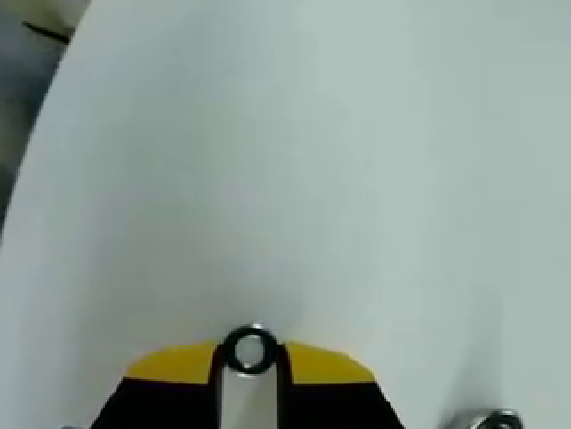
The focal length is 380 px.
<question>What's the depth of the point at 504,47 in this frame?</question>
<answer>17.4 cm</answer>
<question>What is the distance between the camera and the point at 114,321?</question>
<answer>12.4 cm</answer>
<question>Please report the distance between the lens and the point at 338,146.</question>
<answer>14.8 cm</answer>
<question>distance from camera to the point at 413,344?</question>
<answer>13.5 cm</answer>
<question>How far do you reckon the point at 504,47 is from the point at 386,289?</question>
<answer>15.3 cm</answer>
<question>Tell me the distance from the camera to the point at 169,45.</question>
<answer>14.9 cm</answer>
